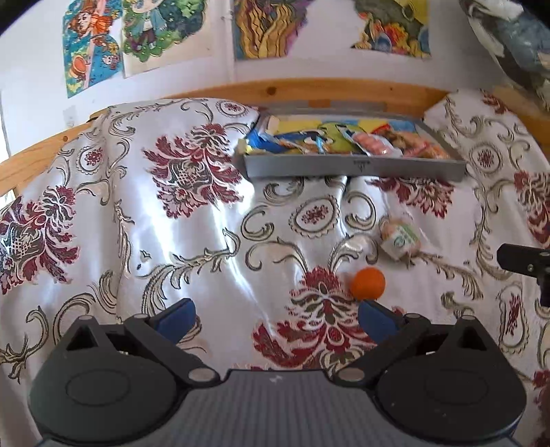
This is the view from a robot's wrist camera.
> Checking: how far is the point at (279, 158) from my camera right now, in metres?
Roughly 0.347 m
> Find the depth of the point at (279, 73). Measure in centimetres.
Roughly 53.8 cm
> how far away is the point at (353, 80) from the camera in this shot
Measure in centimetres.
Roughly 48.6 cm
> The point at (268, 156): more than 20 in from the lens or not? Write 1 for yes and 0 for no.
0
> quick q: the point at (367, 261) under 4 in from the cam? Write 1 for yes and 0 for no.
0
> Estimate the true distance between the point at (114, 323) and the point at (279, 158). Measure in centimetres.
Roughly 29.2 cm
